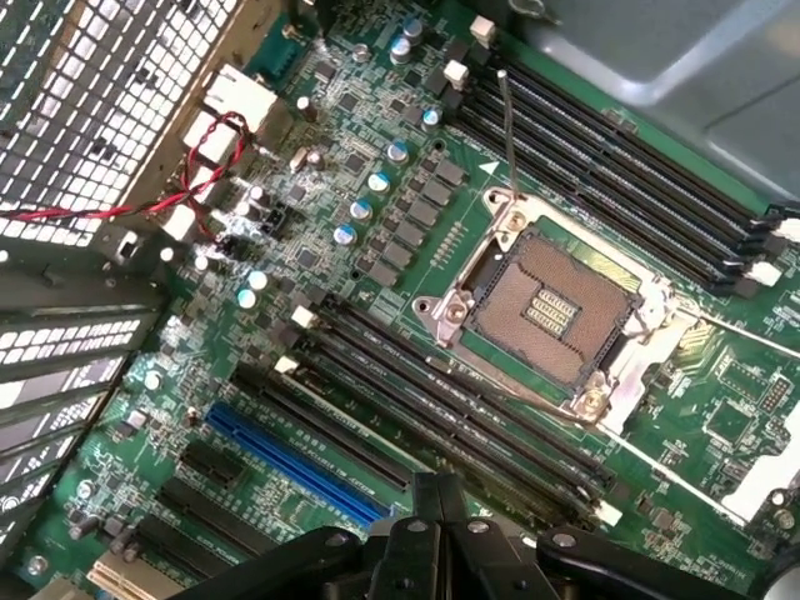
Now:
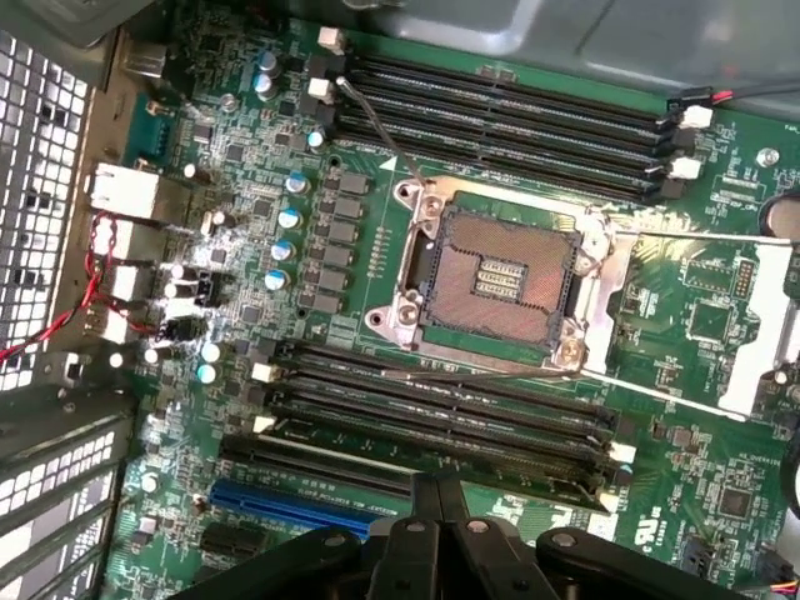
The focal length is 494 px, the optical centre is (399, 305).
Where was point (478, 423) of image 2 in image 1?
[481, 437]
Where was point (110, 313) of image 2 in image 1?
[179, 208]
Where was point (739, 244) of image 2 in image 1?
[783, 361]
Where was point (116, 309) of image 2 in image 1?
[188, 206]
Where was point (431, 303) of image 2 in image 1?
[481, 310]
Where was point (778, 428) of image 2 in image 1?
[754, 543]
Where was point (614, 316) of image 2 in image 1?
[645, 386]
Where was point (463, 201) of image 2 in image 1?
[544, 227]
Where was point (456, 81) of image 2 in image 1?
[581, 113]
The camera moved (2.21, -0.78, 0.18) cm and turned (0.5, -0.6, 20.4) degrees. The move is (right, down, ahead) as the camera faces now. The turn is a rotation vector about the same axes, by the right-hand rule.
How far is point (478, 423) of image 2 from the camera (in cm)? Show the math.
In image 1: (481, 437)
Lens distortion: small
Corrected for the turn = (481, 437) rotated by (-0.5, 0.6, -20.4) degrees = (528, 404)
Disparity in x = 528 - 478 = 50 px
Pixels from centre = 528 - 399 = 129 px
Depth = (focal length * move right - pixels from centre * move ahead) / disparity = (494 * 2.21 - 129 * 0.18) / 50 = (1091.74 - 23.22) / 50 = 1068.52 / 50 = 21.4 cm
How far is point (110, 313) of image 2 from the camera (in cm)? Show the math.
In image 1: (179, 208)
Lens distortion: small
Corrected for the turn = (179, 208) rotated by (-0.5, 0.6, -20.4) degrees = (166, 294)
Disparity in x = 166 - 110 = 56 px
Pixels from centre = 166 - 399 = -233 px
Depth = (focal length * move right - pixels from centre * move ahead) / disparity = (494 * 2.21 - (-233) * 0.18) / 56 = (1091.74 - (-41.94)) / 56 = 1133.68 / 56 = 20.2 cm
